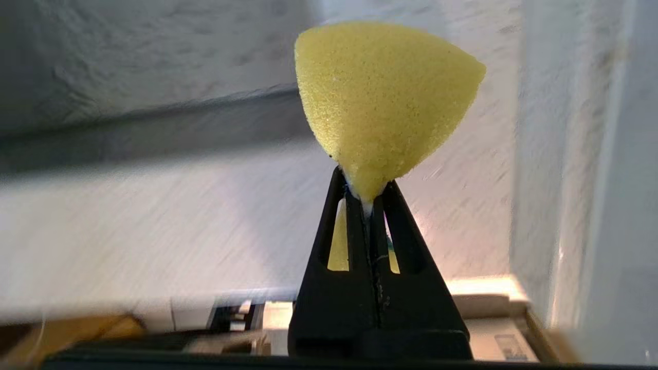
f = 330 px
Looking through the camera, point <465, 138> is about 202 millimeters away.
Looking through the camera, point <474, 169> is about 207 millimeters away.
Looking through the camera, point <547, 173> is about 177 millimeters away.
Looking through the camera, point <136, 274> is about 253 millimeters away.
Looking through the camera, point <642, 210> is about 139 millimeters away.
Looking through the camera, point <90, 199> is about 234 millimeters away.
